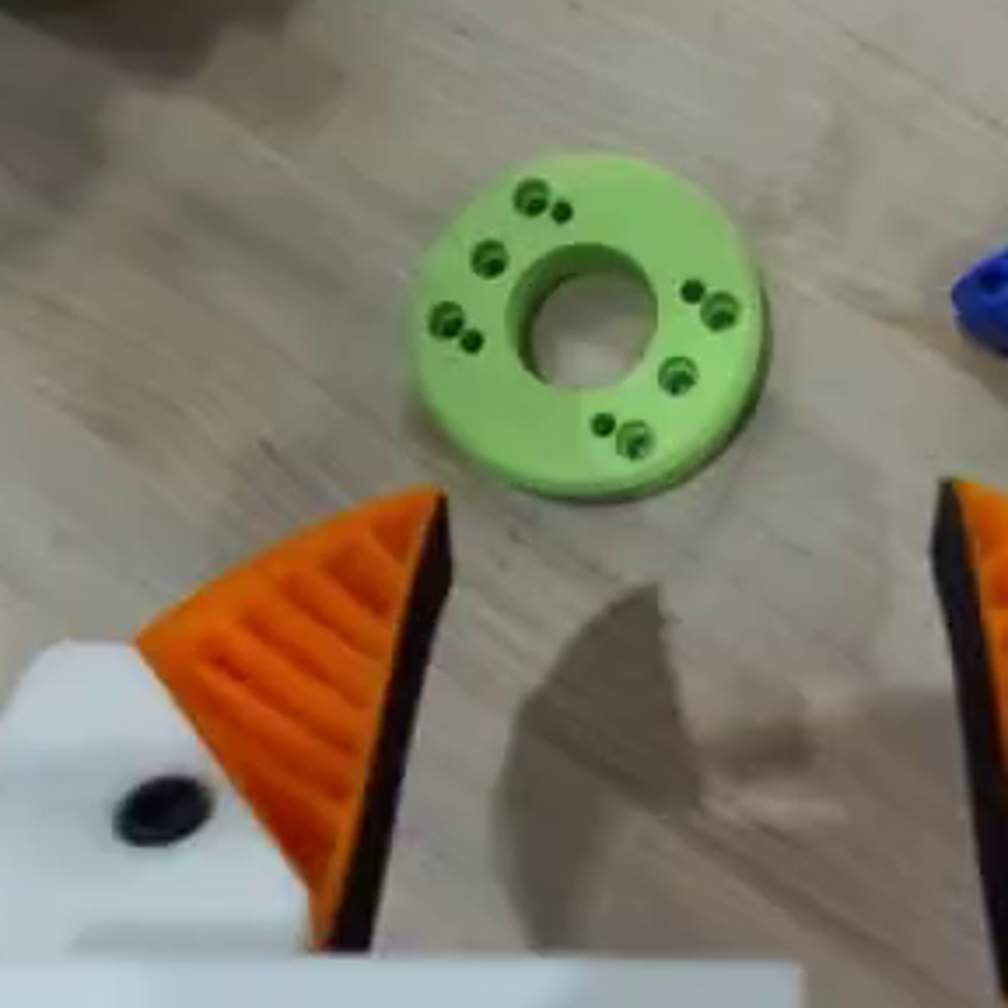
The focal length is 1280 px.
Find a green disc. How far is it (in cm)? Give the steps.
Position in the image: (593, 215)
Edge pixels: (411, 329), (764, 329)
Apparent size = 764 - 411 = 353 px
Real size ≈ 8.9 cm
Distance from the camera = focal length × real size / apparent size = 1280 × 8.9 / 353 = 32.3 cm
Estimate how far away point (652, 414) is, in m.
0.312
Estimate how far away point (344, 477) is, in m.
0.338
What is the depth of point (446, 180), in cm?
35.2
